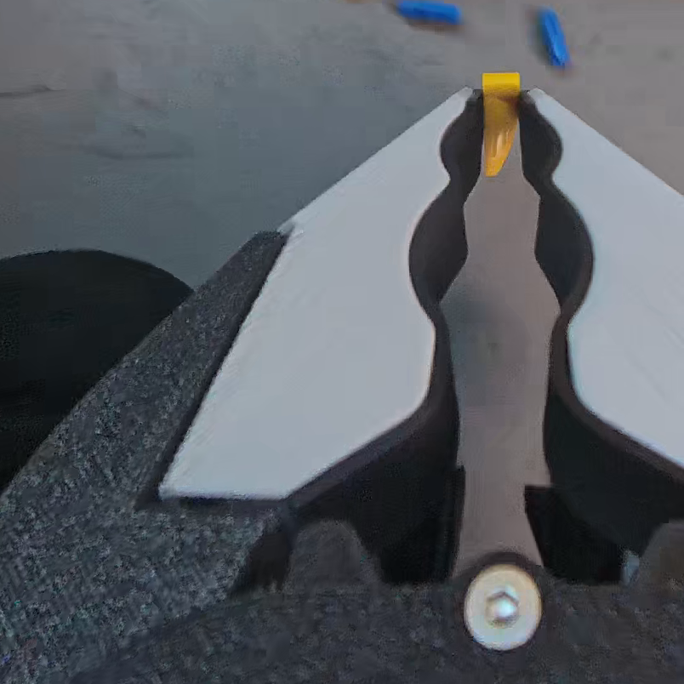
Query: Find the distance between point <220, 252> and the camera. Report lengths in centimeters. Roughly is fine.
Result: The depth is 18 cm.
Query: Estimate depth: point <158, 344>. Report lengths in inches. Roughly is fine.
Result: Its depth is about 3 in.
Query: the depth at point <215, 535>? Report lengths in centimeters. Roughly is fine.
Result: Its depth is about 7 cm.
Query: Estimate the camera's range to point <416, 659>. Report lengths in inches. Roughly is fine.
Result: Roughly 2 in from the viewpoint.
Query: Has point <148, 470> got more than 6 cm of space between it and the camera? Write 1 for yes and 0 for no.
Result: 1
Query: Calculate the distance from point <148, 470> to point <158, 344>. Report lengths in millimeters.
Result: I'd say 16 mm.
